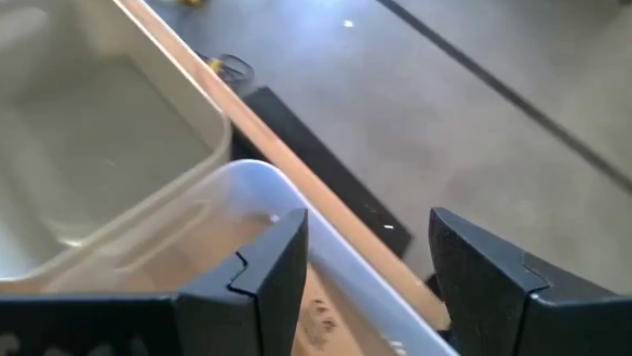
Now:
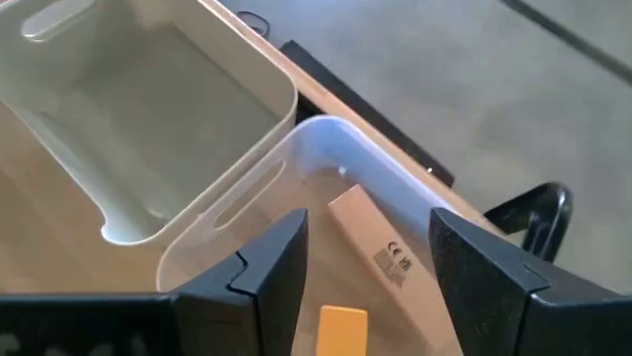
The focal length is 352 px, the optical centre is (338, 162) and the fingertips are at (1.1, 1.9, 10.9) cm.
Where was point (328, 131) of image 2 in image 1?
[259, 176]
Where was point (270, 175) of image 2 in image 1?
[190, 215]
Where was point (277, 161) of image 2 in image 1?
[198, 201]
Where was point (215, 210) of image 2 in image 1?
[118, 247]
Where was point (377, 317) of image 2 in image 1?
out of view
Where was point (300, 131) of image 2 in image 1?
[229, 172]
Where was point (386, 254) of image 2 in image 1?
[309, 313]
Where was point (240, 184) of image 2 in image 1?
[149, 221]
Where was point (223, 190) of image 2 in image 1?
[129, 227]
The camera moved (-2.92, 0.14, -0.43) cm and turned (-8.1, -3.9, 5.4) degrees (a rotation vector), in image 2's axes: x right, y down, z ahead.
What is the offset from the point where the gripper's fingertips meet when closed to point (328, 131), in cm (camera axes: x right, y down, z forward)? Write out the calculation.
In image 1: (259, 176)
Lens distortion: small
With the camera's turn undone = (259, 176) rotated by (8.1, 3.9, -5.4) degrees = (283, 133)
Shift in x = 283 - 328 = -45 px
Pixels from centre = 283 - 338 = -55 px
Depth = (focal length * move right - pixels from centre * move ahead) / shift = (352 * (-2.92) - (-55) * (-0.43)) / (-45) = (-1027.84 - 23.65) / (-45) = -1051.49 / (-45) = 23.4 cm
Right of the camera = (x - centre x) * depth / focal length = (328 - 338) * 23.4 / 352 = -0.7 cm
Down from the camera = (y - centre y) * depth / focal length = (131 - 162) * 23.4 / 352 = -2.1 cm
From the fingertips = (right, down, depth) - fingertips = (-0.7, -2.1, 23.4) - (1.1, 1.9, 10.9) = (-1.8, -4.0, 12.5) cm
Between the fingers? no
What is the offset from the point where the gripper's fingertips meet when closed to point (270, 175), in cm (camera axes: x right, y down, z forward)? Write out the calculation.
In image 1: (190, 215)
Lens distortion: small
With the camera's turn undone = (190, 215) rotated by (8.1, 3.9, -5.4) degrees = (222, 176)
Shift in x = 222 - 270 = -48 px
Pixels from centre = 222 - 338 = -116 px
Depth = (focal length * move right - pixels from centre * move ahead) / shift = (352 * (-2.92) - (-116) * (-0.43)) / (-48) = (-1027.84 - 49.88) / (-48) = -1077.72 / (-48) = 22.5 cm
Right of the camera = (x - centre x) * depth / focal length = (270 - 338) * 22.5 / 352 = -4.3 cm
Down from the camera = (y - centre y) * depth / focal length = (175 - 162) * 22.5 / 352 = 0.8 cm
From the fingertips = (right, down, depth) - fingertips = (-4.3, 0.8, 22.5) - (1.1, 1.9, 10.9) = (-5.4, -1.1, 11.6) cm
Between the fingers? no
